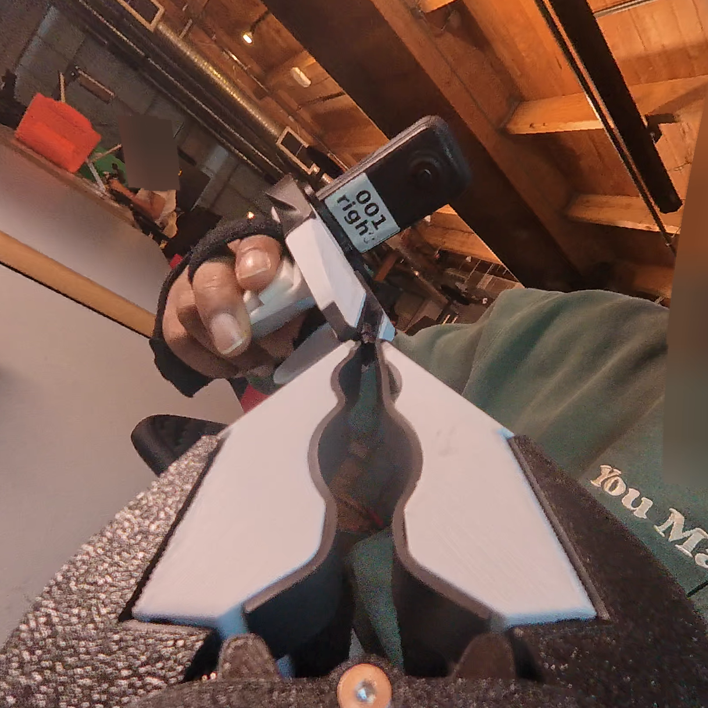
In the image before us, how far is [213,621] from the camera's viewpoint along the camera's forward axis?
2.40 inches

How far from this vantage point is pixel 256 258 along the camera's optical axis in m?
0.191

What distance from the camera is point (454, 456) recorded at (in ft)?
0.294

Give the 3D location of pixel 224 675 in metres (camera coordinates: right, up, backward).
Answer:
(-0.016, -0.039, -0.054)

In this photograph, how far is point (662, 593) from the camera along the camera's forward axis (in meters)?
0.062

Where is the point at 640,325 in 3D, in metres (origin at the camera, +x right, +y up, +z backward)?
(0.220, 0.020, -0.351)

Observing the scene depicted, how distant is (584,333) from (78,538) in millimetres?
367

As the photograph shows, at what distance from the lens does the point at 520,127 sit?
426.6cm

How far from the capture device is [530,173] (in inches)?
186.72

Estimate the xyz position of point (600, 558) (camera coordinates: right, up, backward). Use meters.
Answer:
(0.038, -0.032, -0.067)

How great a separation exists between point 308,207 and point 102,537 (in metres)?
0.150

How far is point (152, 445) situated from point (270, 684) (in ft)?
1.120

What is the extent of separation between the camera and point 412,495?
0.080 m

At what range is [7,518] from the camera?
0.232 metres

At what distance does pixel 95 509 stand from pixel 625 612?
0.291 metres

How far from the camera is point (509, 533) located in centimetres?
7.2
